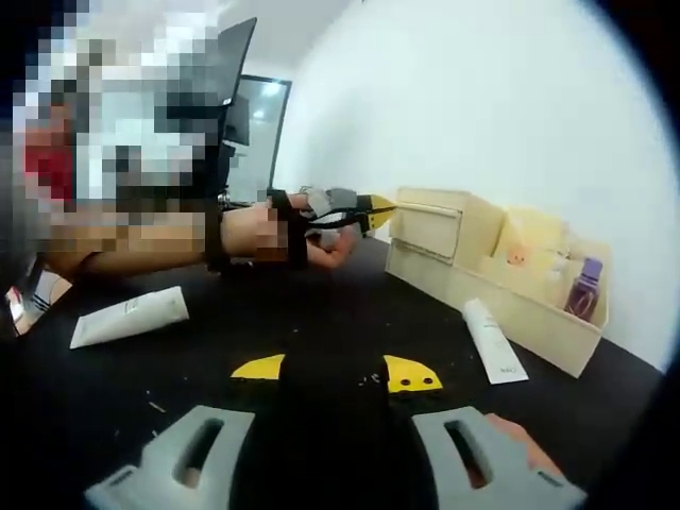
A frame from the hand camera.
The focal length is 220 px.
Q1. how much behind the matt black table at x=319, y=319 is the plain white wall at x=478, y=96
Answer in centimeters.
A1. 16.2 cm

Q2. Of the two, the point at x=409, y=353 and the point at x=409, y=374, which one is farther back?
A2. The point at x=409, y=353

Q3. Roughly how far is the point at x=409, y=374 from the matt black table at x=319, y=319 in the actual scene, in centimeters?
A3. 11.9 cm

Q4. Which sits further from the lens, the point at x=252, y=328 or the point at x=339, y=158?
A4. The point at x=339, y=158

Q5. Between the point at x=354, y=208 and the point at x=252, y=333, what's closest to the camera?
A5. The point at x=252, y=333

